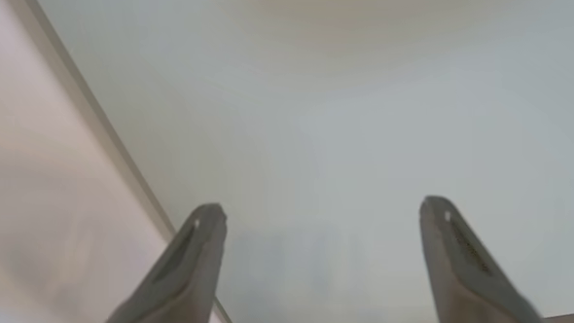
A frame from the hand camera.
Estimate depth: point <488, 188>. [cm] I'd estimate 28.3cm.
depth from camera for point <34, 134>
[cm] 24.9cm from the camera.
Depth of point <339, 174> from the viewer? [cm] I'd estimate 27.2cm.
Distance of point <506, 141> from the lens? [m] Close to 0.256m.
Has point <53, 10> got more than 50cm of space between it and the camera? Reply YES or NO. NO
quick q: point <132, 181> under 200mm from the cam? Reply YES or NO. NO
